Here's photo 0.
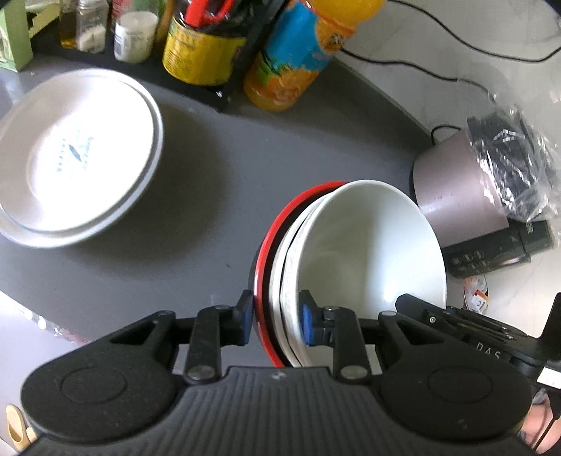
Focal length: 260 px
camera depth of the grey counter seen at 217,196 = 28.3 cm
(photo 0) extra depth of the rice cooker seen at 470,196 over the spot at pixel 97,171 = 10.3 cm
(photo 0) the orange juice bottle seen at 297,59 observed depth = 25.5 cm
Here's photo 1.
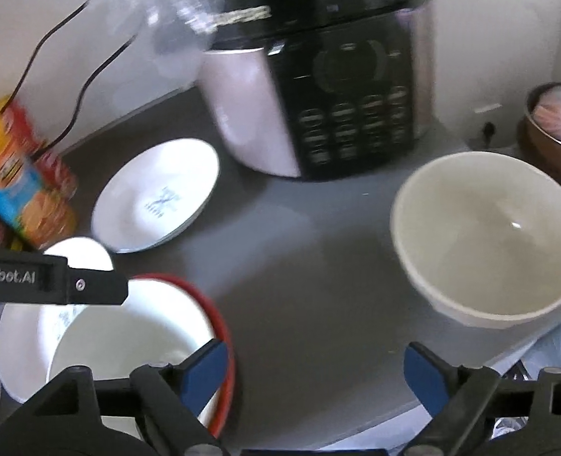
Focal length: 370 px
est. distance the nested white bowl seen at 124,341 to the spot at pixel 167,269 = 11.5 cm
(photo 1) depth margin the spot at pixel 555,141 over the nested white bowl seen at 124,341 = 23.3 cm
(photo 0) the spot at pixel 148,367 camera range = 5.7 cm
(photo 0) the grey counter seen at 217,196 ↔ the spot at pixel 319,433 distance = 26.7 cm
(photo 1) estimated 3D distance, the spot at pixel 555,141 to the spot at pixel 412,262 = 51.3 cm
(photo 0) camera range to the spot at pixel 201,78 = 26.7 cm
